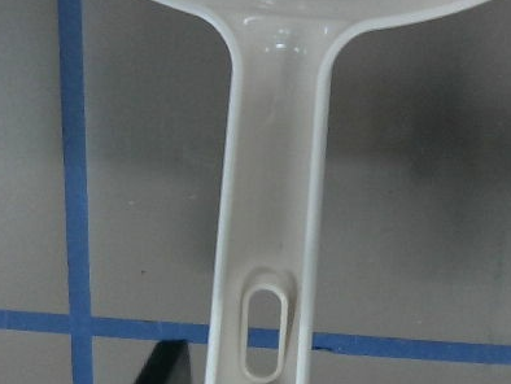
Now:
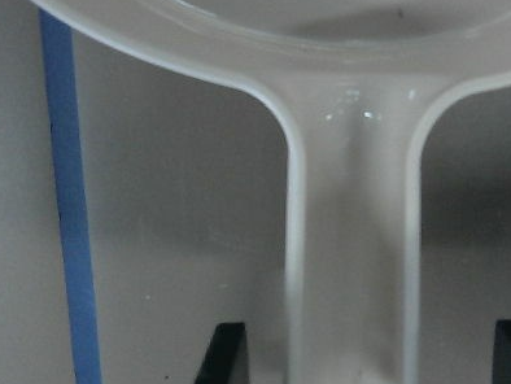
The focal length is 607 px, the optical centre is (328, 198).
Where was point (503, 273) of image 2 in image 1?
[424, 200]
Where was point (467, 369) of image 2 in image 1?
[391, 281]
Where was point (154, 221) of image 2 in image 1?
[139, 138]
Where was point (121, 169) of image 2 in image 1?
[114, 93]
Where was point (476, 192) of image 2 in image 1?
[404, 131]
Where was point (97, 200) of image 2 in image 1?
[94, 118]
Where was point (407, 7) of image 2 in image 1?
out of view
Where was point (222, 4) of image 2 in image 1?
out of view
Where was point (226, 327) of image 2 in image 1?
on the gripper
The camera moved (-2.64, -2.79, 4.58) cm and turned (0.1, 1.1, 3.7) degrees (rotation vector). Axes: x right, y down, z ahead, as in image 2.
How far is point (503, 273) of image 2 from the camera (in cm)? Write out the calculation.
Same point in image 1: (424, 200)
Lens distortion: small
With the camera's turn undone = (424, 200) rotated by (-0.1, -1.1, -3.7) degrees = (412, 195)
Parallax in x = 412 - 503 = -91 px
Pixels from centre = 412 - 328 = 84 px
Depth = (focal length · move right - pixels from centre · move ahead) / parallax = (607 · (-2.64) - 84 · 4.58) / (-91) = (-1602.48 - 384.72) / (-91) = -1987.2 / (-91) = 21.8 cm
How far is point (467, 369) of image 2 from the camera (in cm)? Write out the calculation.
Same point in image 1: (391, 281)
Lens distortion: small
With the camera's turn undone = (391, 281) rotated by (-0.1, -1.1, -3.7) degrees = (385, 278)
Parallax in y = 278 - 369 = -91 px
Pixels from centre = 278 - 198 = 80 px
Depth = (focal length · move down - pixels from centre · move ahead) / parallax = (607 · (-2.79) - 80 · 4.58) / (-91) = (-1693.53 - 366.4) / (-91) = -2059.93 / (-91) = 22.6 cm
